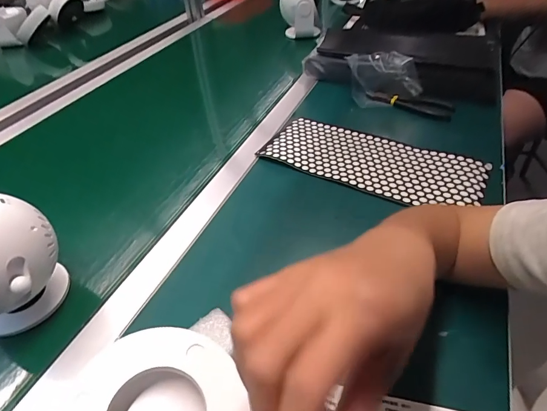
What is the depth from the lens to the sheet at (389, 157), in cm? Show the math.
Edge pixels: (263, 147), (484, 198)
Actual span across the view ≈ 34.0 cm
Apparent span = √((484 - 263)² + (198 - 147)²) = 227 px
Focal length ≈ 360 px
Distance from the camera = focal length · actual span / apparent span = 360 · 34.0 / 227 = 53.9 cm
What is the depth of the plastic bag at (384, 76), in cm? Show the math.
Edge pixels: (351, 88), (422, 88)
Actual span across the view ≈ 13.2 cm
Apparent span = 422 - 351 = 71 px
Distance from the camera = focal length · actual span / apparent span = 360 · 13.2 / 71 = 66.9 cm
